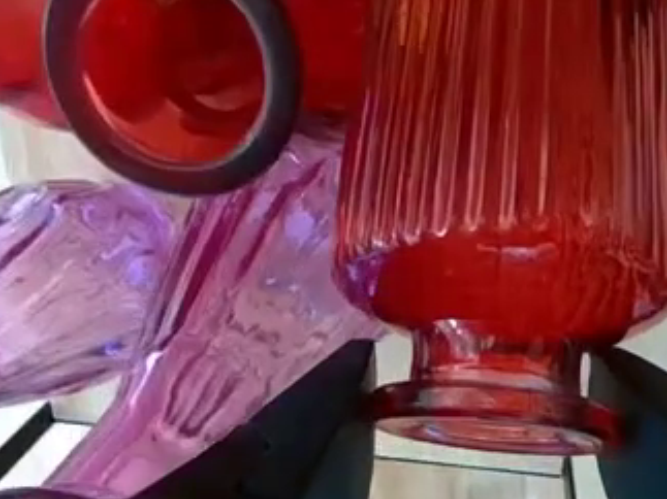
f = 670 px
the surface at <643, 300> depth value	9 centimetres
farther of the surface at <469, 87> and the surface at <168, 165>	The surface at <168, 165>
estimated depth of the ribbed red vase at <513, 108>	9 centimetres
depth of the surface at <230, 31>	13 centimetres
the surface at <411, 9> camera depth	10 centimetres
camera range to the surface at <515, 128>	9 centimetres
